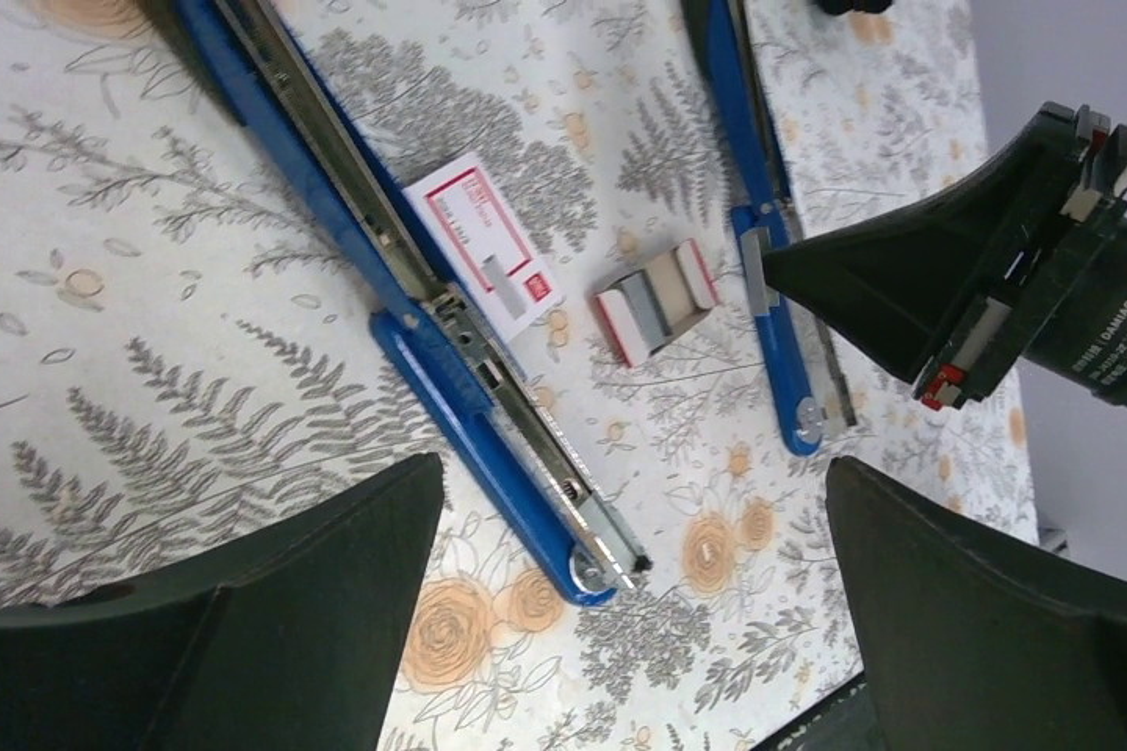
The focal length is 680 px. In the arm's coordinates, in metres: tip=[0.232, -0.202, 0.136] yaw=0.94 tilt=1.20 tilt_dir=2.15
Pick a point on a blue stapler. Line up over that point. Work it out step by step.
Blue stapler: pixel (764, 219)
Where the gripper would land: (398, 482)
Gap right in the picture ~ 0.190 m
Gap up in the picture ~ 0.151 m
Picture right, in the arm's axes = (cos(yaw), sin(yaw)) = (cos(0.94), sin(0.94)) = (0.590, 0.808)
Picture up, in the arm's axes = (-sin(yaw), cos(yaw)) = (-0.808, 0.590)
Move = gap right * picture right + gap up * picture up = 0.190 * (0.590, 0.808) + 0.151 * (-0.808, 0.590) = (-0.010, 0.243) m
Goal = tip + move = (0.232, -0.202) + (-0.010, 0.243) = (0.222, 0.041) m
Length of the move = sqrt((-0.010)**2 + 0.243**2) = 0.243 m
Lined up before the move (within 0.02 m)? 0.243 >= 0.02, so no
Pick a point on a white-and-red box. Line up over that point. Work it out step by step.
White-and-red box: pixel (464, 210)
Where the gripper would land: (398, 482)
Gap right in the picture ~ 0.012 m
Gap up in the picture ~ 0.103 m
Picture right, in the arm's axes = (cos(yaw), sin(yaw)) = (cos(0.94), sin(0.94)) = (0.590, 0.808)
Picture up, in the arm's axes = (-sin(yaw), cos(yaw)) = (-0.808, 0.590)
Move = gap right * picture right + gap up * picture up = 0.012 * (0.590, 0.808) + 0.103 * (-0.808, 0.590) = (-0.076, 0.070) m
Goal = tip + move = (0.232, -0.202) + (-0.076, 0.070) = (0.156, -0.132) m
Length of the move = sqrt((-0.076)**2 + 0.070**2) = 0.103 m
Lined up before the move (within 0.02 m)? 0.103 >= 0.02, so no
